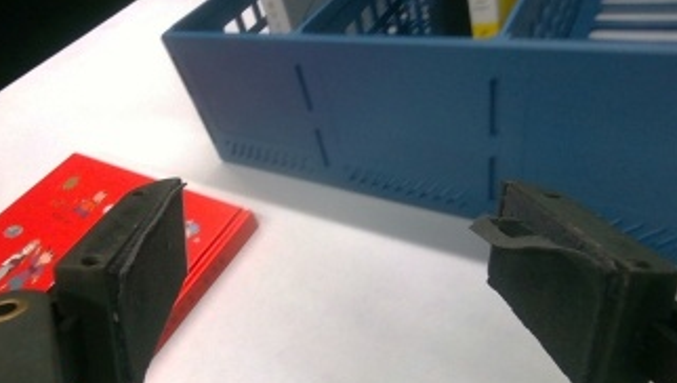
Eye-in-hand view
Depth-wise, which is further back, the spot at (190,331) or the spot at (600,68)?
Answer:
spot at (190,331)
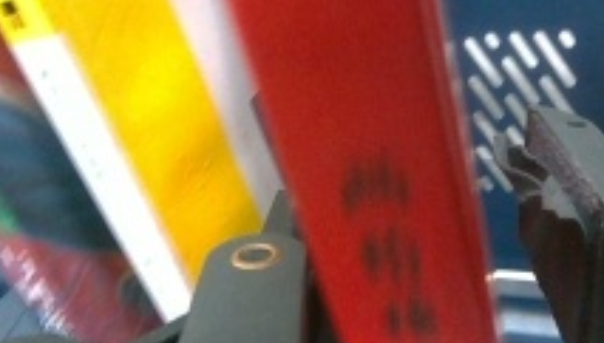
Depth-wise, which is further back, the spot at (197,171) or the spot at (599,69)?
Answer:
spot at (599,69)
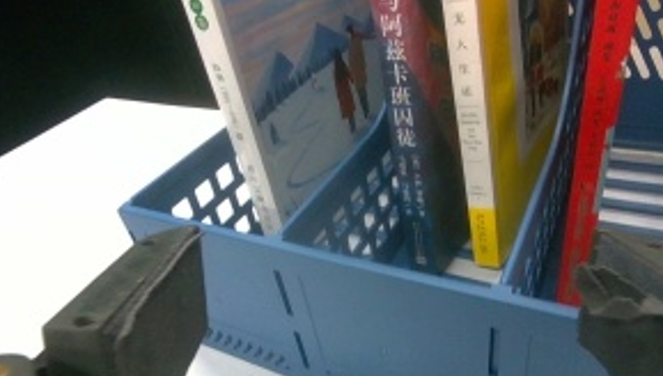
Depth-wise, which is further back, the spot at (386,196) or the spot at (627,97)?
Answer:
spot at (627,97)
